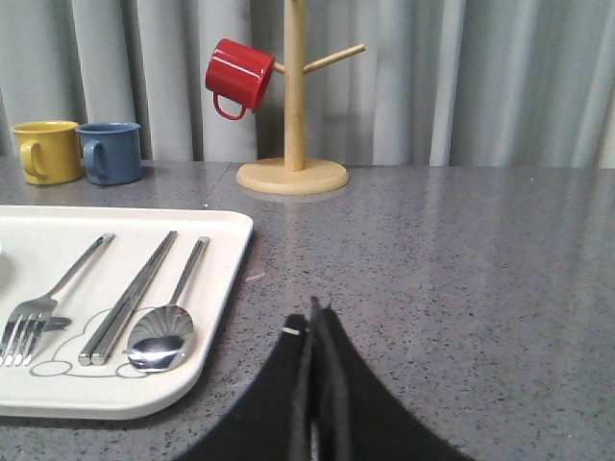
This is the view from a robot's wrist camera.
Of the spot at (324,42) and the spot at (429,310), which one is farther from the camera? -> I'd go with the spot at (324,42).
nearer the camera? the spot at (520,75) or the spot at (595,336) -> Should be the spot at (595,336).
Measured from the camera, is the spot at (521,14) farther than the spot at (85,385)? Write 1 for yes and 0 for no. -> 1
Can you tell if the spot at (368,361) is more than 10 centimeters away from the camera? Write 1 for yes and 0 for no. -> 1
